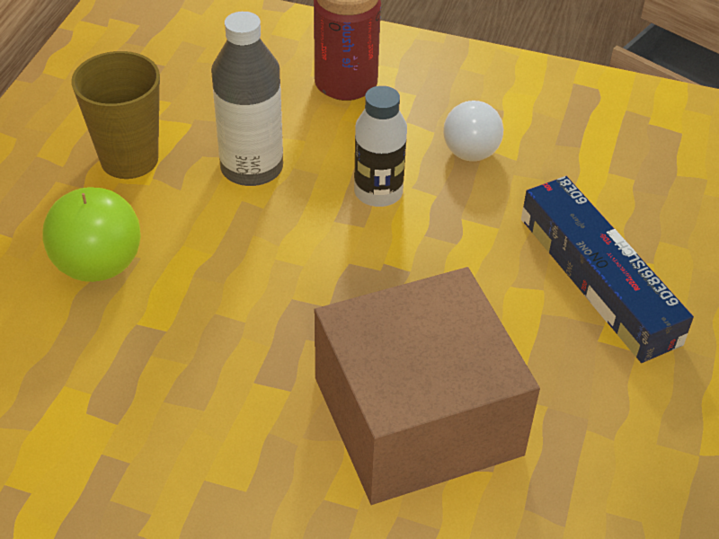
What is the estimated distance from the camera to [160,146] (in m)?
1.121

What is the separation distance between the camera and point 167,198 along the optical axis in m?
1.074

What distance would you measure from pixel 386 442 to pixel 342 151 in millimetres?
395

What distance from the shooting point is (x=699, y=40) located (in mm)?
2065

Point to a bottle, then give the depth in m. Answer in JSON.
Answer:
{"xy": [380, 148], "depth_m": 1.019}

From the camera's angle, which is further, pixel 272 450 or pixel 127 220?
pixel 127 220

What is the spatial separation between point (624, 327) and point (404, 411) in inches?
9.62

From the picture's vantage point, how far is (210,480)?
34.36 inches

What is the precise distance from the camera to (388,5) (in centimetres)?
235.5

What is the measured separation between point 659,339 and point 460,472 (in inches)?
7.96

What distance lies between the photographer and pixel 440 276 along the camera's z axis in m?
0.897

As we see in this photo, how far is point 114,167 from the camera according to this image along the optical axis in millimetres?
1078

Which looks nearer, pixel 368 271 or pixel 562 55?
pixel 368 271

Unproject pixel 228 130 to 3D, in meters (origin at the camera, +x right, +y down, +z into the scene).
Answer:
(-0.117, -0.124, 1.043)

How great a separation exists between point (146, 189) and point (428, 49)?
347 mm

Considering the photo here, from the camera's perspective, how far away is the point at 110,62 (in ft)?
3.493

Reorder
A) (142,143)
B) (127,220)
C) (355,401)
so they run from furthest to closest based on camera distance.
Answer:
(142,143), (127,220), (355,401)

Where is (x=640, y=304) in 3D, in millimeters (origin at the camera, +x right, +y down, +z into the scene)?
(228, 29, 946)
